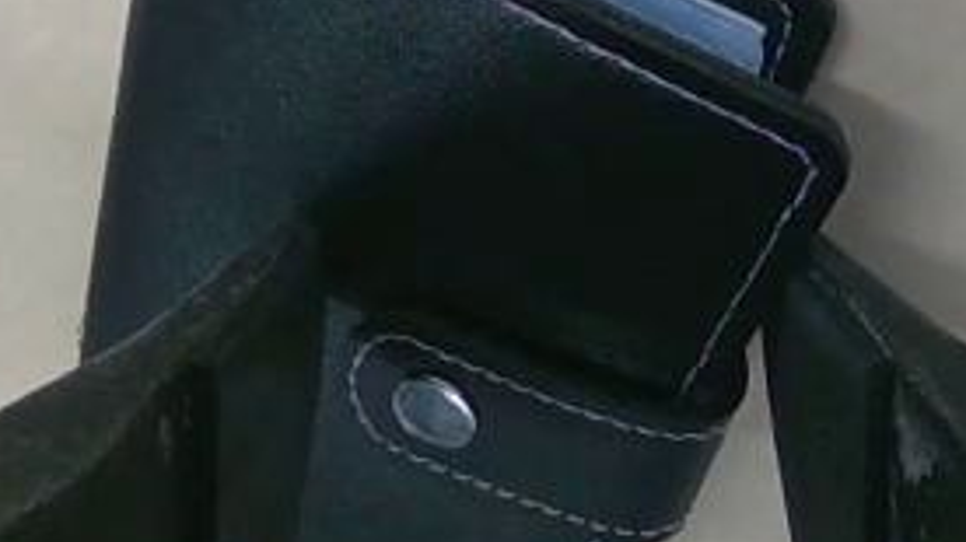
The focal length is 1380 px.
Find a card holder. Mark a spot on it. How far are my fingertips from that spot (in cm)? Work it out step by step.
Where the fingertips would meet: pixel (541, 252), depth ≈ 15.0 cm
Card holder: pixel (425, 36), depth ≈ 13.3 cm
Forward = object depth - fingertip depth = 13.3 - 15.0 = -1.7 cm
Right of the fingertips ≈ -1.1 cm
Down from the fingertips ≈ -2.3 cm
Distance = √(forward² + right² + down²) = √((-1.7)² + (-1.1)² + (-2.3)²) = 3.1 cm
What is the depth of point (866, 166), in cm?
14.3
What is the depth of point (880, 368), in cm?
10.1
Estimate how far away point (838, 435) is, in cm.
11.1
